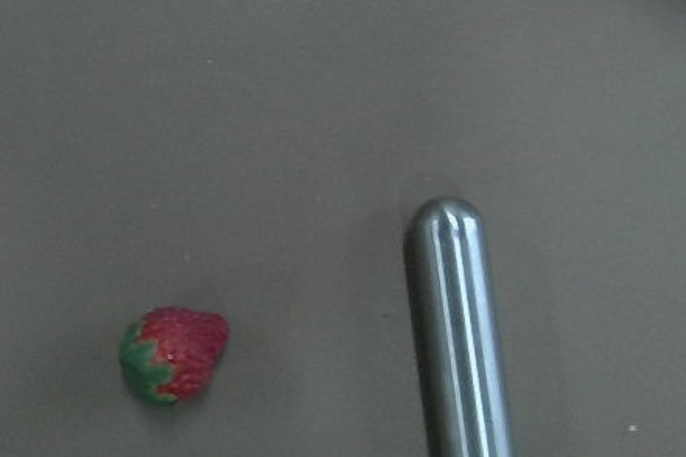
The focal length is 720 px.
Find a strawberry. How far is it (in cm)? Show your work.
Location: (170, 350)
Endpoints: (147, 399), (189, 309)
Span in the image = sqrt((189 - 147)**2 + (399 - 309)**2) = 99 px
Actual span ~ 3.1 cm
Distance = focal length * actual span / span in the image = 720 * 3.1 / 99 = 22.5 cm
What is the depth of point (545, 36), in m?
0.261
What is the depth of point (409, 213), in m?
0.259
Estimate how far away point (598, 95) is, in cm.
26.0
